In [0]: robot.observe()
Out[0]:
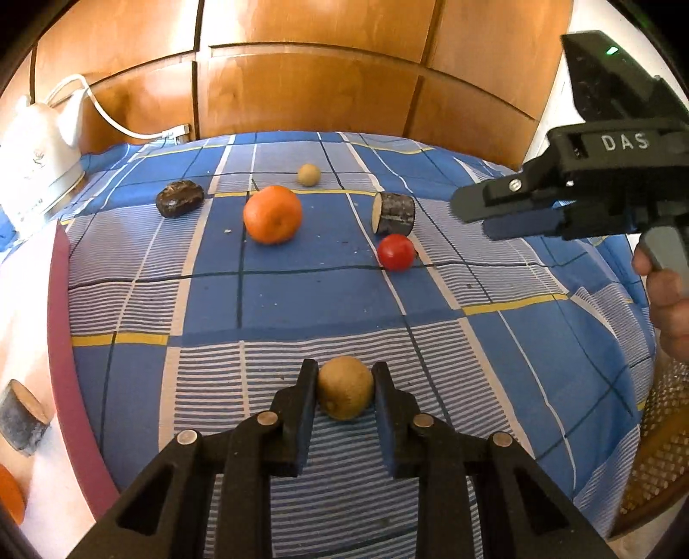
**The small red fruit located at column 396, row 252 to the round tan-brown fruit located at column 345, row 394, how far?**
10.1 cm

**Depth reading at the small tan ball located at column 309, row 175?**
23.5 cm

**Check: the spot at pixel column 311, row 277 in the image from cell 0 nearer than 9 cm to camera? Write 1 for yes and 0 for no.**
0

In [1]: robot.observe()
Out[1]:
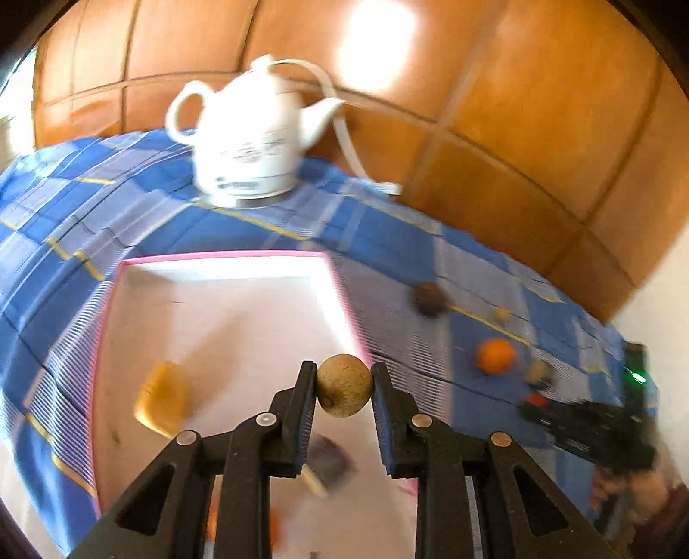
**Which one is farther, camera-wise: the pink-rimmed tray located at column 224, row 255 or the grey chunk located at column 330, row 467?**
the pink-rimmed tray

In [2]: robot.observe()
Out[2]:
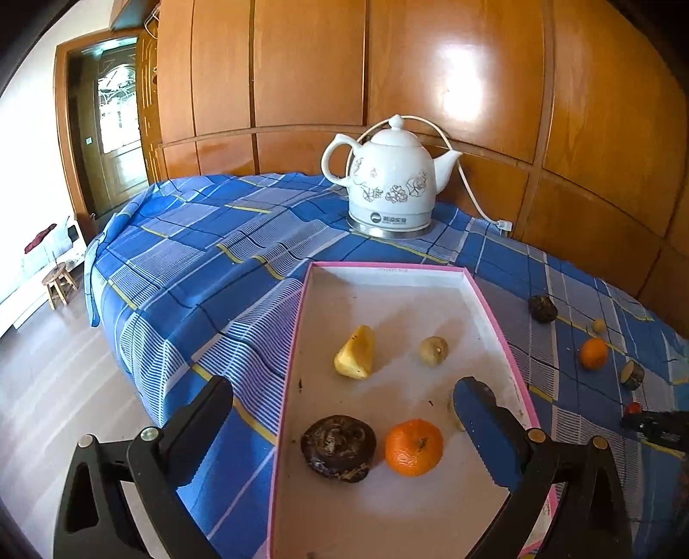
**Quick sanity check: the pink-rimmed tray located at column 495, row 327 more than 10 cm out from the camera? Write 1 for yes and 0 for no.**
1

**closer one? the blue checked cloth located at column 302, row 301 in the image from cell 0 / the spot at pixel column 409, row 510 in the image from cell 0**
the spot at pixel column 409, row 510 in the image from cell 0

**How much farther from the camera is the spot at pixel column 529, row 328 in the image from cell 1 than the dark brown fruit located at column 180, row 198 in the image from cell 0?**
15.9 cm

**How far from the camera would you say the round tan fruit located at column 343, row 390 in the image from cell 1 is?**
10.0 cm

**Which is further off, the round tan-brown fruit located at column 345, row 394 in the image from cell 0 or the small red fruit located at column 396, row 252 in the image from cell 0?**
the small red fruit

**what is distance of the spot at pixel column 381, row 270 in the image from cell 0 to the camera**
17.8 cm

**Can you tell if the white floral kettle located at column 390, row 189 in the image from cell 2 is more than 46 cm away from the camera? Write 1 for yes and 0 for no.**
0

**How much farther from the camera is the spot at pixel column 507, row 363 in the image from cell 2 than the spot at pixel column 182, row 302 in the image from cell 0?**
6.2 cm

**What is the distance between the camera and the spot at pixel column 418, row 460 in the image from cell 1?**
6.2 cm

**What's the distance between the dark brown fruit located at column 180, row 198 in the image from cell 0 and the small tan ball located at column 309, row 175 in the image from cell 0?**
12.3 cm

